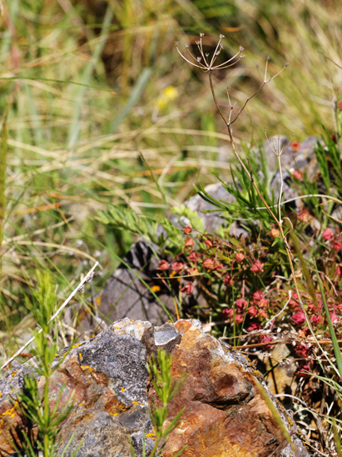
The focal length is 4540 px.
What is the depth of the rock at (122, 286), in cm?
324.7
